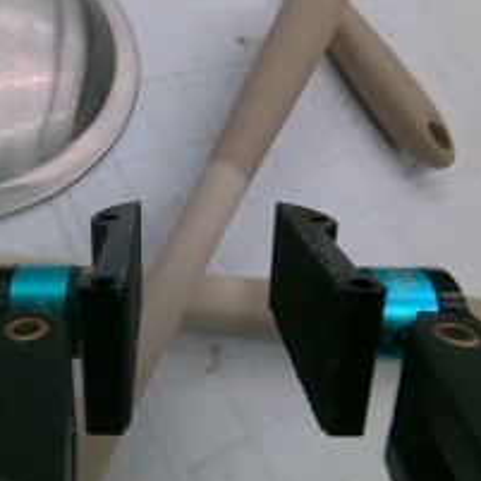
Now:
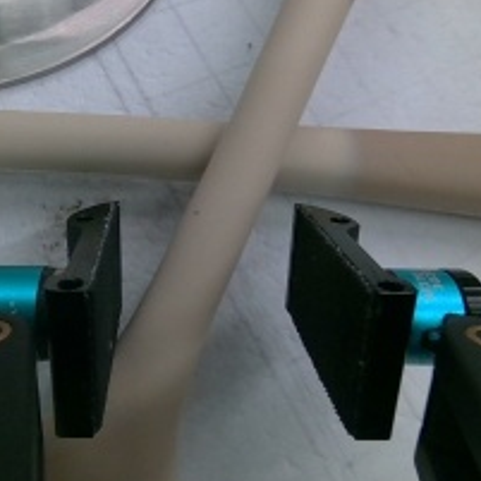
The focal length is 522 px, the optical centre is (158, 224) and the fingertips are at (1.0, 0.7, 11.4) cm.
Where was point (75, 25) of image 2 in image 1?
[37, 176]
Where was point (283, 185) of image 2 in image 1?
[190, 320]
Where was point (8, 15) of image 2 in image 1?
out of view
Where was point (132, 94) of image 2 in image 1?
[78, 236]
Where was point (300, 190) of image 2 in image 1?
[204, 324]
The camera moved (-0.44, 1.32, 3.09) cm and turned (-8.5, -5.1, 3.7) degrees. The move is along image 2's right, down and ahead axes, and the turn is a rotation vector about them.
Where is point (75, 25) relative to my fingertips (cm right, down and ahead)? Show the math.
Same point in image 1: (37, 176)
Lens distortion: small
Without the rotation = (37, 176) rotated by (8.5, 5.1, -3.7) degrees = (78, 104)
Parallax in y = 104 − 25 = 79 px
Pixels from centre = 104 − 224 = -120 px
Depth = (focal length × move down − pixels from centre × move ahead) ÷ parallax = (522 × 1.32 − (-120) × 3.09) ÷ 79 = (689.04 − (-370.8)) ÷ 79 = 1059.84 ÷ 79 = 13.4 cm
Right of the camera = (x − centre x) × depth ÷ focal length = (75 − 158) × 13.4 ÷ 522 = -2.1 cm
Down from the camera = (y − centre y) × depth ÷ focal length = (25 − 224) × 13.4 ÷ 522 = -5.1 cm
From the fingertips = (right, down, depth) − fingertips = (-2.1, -5.1, 13.4) − (1.0, 0.7, 11.4) = (-3.1, -5.8, 2.0) cm
Is that point where the fingertips would close? no
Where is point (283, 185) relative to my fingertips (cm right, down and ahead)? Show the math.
Same point in image 1: (190, 320)
Lens distortion: small
Without the rotation = (190, 320) rotated by (8.5, 5.1, -3.7) degrees = (240, 238)
Parallax in y = 238 − 185 = 53 px
Pixels from centre = 238 − 224 = 14 px
Depth = (focal length × move down − pixels from centre × move ahead) ÷ parallax = (522 × 1.32 − 14 × 3.09) ÷ 53 = (689.04 − 43.26) ÷ 53 = 645.78 ÷ 53 = 12.2 cm
Right of the camera = (x − centre x) × depth ÷ focal length = (283 − 158) × 12.2 ÷ 522 = 2.9 cm
Down from the camera = (y − centre y) × depth ÷ focal length = (185 − 224) × 12.2 ÷ 522 = -0.9 cm
From the fingertips = (right, down, depth) − fingertips = (2.9, -0.9, 12.2) − (1.0, 0.7, 11.4) = (1.9, -1.6, 0.8) cm
Is that point where the fingertips would close? maybe
